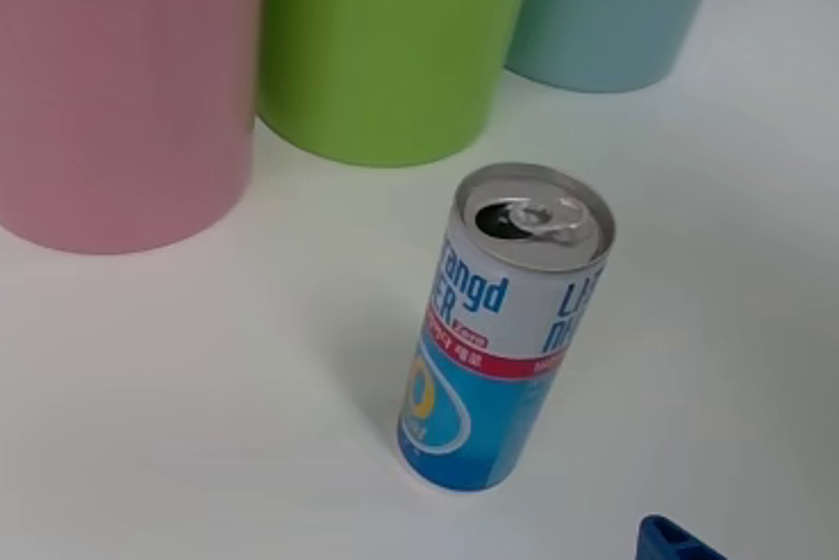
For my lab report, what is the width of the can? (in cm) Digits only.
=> 4.9
